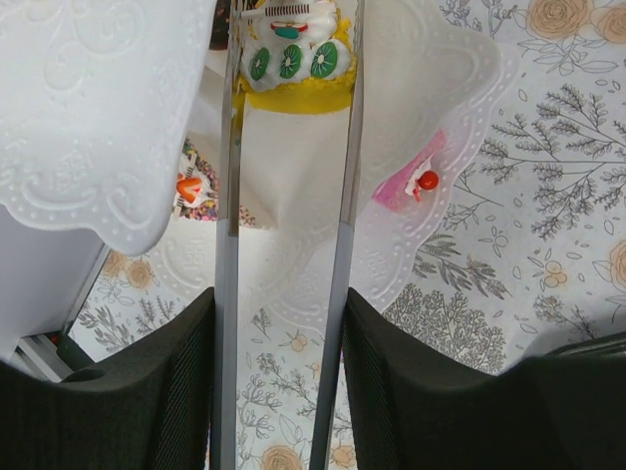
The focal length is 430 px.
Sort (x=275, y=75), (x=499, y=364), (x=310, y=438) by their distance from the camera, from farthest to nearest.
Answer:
(x=310, y=438) > (x=499, y=364) > (x=275, y=75)

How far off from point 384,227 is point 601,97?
16.8cm

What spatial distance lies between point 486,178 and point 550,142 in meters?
0.047

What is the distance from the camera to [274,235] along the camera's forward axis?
21.8 cm

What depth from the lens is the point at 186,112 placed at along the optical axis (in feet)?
0.310

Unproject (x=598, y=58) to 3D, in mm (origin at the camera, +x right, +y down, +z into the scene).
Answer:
(193, -120, 299)

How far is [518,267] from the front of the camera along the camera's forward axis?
305 mm

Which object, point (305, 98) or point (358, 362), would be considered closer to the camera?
point (358, 362)

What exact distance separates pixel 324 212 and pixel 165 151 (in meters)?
0.123

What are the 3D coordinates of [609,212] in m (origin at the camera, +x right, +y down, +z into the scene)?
(0.195, -0.015, 0.291)

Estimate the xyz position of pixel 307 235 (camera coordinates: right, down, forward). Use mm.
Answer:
(-3, 0, 214)

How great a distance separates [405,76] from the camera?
20.1 cm

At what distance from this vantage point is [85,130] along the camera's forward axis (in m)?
0.110

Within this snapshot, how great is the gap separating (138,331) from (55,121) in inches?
13.16

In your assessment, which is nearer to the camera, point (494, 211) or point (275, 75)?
point (275, 75)

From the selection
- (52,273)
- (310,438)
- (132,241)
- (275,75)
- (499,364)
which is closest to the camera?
(132,241)

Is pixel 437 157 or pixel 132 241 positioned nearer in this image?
pixel 132 241

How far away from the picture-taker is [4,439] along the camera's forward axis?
1.50 inches

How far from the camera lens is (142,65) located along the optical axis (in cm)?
10.3

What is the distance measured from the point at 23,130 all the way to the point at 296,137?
124mm

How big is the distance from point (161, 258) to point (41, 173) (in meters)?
0.126

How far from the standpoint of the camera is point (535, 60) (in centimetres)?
31.1

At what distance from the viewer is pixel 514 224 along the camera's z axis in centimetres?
30.8
